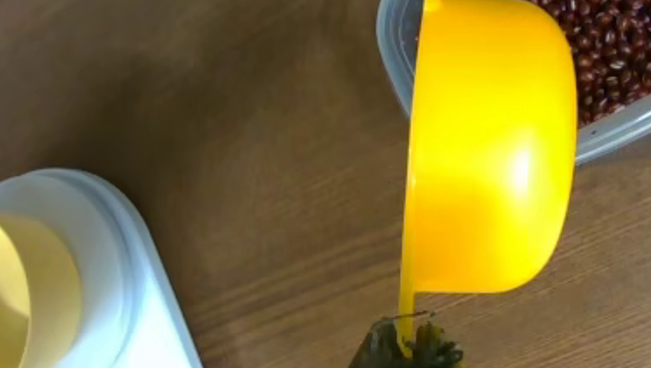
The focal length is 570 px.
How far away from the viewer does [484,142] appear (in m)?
0.092

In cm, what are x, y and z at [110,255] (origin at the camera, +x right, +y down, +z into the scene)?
(-12.5, 4.2, 36.2)

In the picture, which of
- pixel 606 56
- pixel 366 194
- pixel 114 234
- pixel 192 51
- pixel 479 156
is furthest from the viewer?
pixel 192 51

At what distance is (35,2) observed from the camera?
1.462 feet

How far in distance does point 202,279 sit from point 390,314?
0.412ft

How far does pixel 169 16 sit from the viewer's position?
39.8cm

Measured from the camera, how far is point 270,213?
1.189 ft

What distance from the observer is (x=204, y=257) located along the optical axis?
0.380 meters

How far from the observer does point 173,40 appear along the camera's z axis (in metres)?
0.396

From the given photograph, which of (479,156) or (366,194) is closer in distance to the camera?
(479,156)

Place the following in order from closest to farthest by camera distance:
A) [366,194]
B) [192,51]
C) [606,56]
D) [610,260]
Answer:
[606,56], [610,260], [366,194], [192,51]

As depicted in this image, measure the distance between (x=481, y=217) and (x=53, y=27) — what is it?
42.7 cm

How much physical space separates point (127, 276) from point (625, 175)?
0.294 metres

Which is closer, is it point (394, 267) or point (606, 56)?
point (606, 56)

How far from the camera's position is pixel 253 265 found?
0.366 metres

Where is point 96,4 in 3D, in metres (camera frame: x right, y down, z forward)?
(-0.162, -0.129, 0.423)

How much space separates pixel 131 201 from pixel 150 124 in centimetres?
5.3

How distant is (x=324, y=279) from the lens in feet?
1.138

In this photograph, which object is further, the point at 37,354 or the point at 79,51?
the point at 79,51

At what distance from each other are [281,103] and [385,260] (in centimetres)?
11.8

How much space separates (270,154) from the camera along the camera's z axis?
14.32 inches

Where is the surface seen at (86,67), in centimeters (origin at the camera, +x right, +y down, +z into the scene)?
(-16.7, -8.4, 42.4)

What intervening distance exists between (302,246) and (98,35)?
0.216 meters
